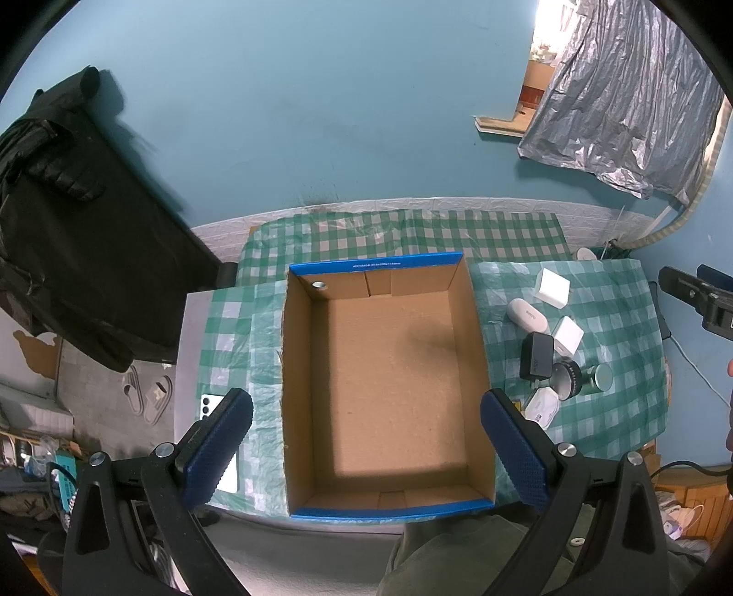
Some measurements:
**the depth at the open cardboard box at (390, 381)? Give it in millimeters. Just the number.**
386

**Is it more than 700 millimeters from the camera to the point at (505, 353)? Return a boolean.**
false

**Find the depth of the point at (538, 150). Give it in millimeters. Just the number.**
545

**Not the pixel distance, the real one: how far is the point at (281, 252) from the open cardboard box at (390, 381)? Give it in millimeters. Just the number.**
653

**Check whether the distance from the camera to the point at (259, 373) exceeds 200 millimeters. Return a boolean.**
true

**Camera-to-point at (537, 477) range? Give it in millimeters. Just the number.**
61

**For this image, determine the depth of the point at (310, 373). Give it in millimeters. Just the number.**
398

